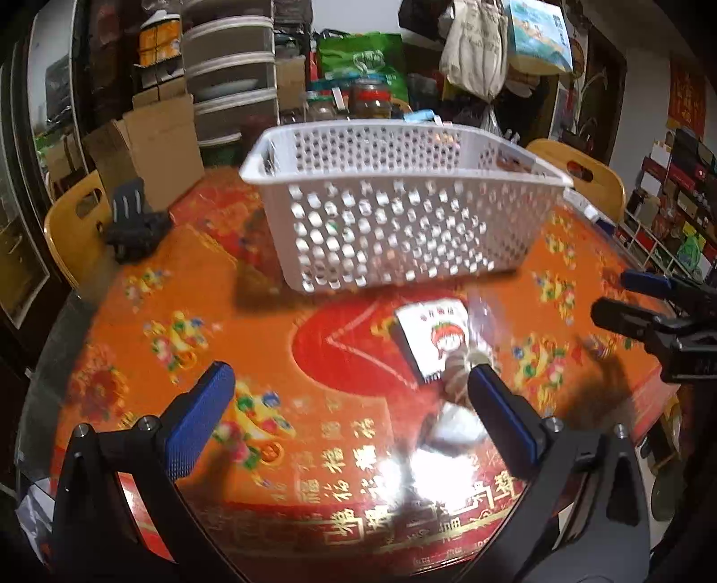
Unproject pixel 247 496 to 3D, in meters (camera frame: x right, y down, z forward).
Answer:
(-0.067, 0.136, 0.129)

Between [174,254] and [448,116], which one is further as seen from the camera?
[448,116]

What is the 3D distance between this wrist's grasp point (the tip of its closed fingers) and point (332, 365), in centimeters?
8.3

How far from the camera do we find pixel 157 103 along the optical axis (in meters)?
0.311

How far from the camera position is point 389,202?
18.5 centimetres

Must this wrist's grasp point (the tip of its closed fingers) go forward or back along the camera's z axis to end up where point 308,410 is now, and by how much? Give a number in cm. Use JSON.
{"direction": "forward", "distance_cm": 4.9}

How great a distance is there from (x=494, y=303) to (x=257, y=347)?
229 millimetres

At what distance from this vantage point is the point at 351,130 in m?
0.327

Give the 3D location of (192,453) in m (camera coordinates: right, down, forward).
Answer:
(-0.051, 0.054, 0.065)

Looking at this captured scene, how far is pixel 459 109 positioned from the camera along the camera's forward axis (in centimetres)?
94.3

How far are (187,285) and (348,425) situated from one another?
0.748 ft

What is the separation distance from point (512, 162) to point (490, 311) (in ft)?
0.651

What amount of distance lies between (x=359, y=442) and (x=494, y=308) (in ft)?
0.592

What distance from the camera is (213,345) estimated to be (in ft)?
0.713

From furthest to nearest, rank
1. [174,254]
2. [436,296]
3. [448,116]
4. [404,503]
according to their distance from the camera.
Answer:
1. [448,116]
2. [174,254]
3. [436,296]
4. [404,503]

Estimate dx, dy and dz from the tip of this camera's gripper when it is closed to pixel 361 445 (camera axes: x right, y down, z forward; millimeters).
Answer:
(7, 72, 31)

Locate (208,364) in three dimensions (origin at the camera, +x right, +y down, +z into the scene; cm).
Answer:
(-12.0, 6.7, 20.3)

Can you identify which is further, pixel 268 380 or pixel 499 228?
pixel 499 228

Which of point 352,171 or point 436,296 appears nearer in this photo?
point 352,171

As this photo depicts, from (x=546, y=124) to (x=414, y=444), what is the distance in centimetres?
246.1

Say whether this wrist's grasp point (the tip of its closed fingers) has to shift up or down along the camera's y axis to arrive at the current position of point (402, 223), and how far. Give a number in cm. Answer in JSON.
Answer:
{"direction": "up", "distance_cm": 8.0}

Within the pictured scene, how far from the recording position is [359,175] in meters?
0.166

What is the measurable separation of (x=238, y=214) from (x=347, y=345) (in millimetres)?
285

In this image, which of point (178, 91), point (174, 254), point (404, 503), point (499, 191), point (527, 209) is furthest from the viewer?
point (178, 91)

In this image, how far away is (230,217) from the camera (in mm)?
381

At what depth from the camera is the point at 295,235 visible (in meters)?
0.199

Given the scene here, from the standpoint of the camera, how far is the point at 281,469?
0.480 feet
